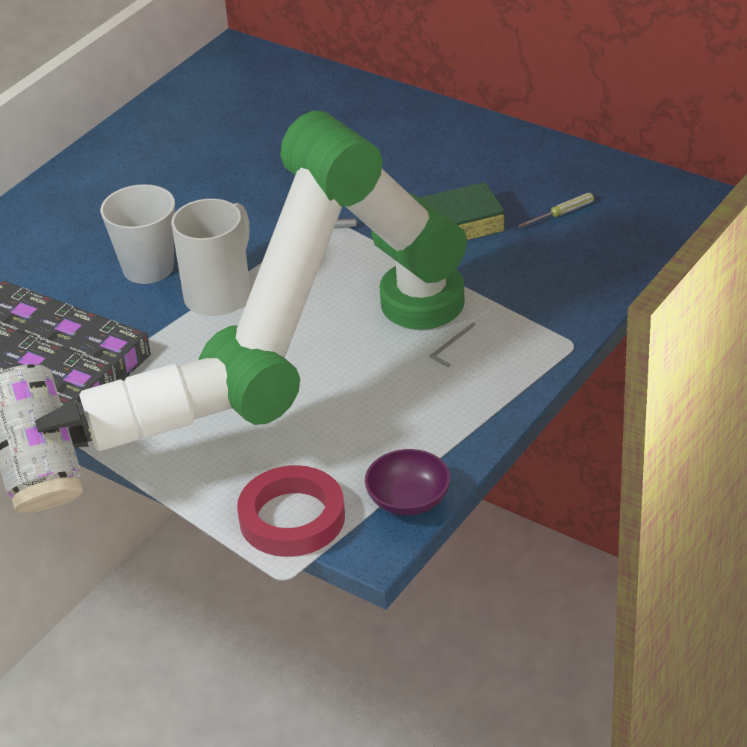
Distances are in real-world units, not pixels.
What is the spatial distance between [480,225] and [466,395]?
0.30 m

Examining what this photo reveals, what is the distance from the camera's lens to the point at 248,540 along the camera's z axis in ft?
6.37

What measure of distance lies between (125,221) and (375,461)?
1.745 ft

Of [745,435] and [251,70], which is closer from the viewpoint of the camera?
[745,435]

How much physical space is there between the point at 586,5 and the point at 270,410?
2.426ft

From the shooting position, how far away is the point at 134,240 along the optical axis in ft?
7.35

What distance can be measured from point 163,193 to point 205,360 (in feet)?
1.26

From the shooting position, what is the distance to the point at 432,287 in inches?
85.75

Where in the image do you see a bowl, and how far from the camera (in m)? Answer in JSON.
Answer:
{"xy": [407, 481], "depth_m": 1.995}

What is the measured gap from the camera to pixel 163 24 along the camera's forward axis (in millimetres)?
2630

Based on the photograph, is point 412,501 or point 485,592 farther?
point 485,592

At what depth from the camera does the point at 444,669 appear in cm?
279.8

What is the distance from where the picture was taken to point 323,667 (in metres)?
2.81

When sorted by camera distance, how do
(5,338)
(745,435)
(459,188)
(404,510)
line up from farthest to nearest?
(459,188), (5,338), (404,510), (745,435)

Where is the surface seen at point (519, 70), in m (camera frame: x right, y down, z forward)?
(0.196, -0.406, 2.479)

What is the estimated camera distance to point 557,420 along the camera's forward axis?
2.85 metres

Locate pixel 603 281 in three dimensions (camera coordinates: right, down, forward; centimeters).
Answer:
(28.0, -11.1, 224.6)

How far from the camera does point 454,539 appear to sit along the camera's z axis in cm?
300.3
